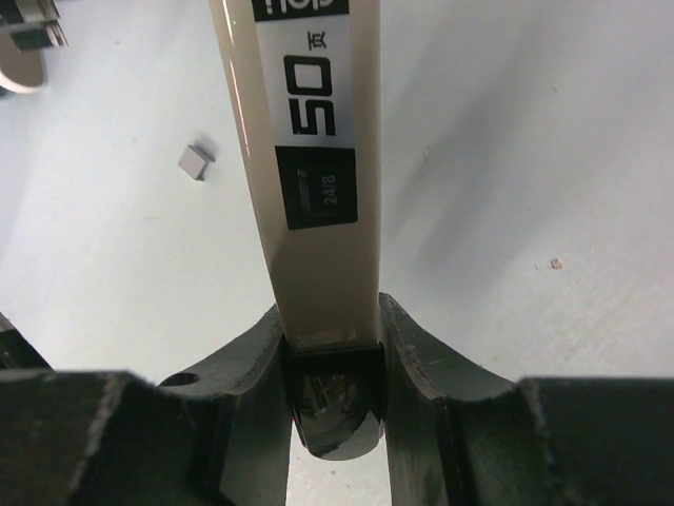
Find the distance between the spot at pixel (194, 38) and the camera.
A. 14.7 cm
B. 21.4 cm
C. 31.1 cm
B
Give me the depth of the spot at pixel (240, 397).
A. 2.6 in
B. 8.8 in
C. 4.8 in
A
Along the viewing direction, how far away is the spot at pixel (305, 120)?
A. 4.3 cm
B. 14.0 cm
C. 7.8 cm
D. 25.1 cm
C
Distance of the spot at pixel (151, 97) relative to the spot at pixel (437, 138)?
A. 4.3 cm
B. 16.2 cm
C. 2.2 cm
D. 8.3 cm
B
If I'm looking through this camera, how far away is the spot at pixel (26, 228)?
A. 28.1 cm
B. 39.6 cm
A
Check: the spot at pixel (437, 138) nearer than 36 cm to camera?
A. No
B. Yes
B
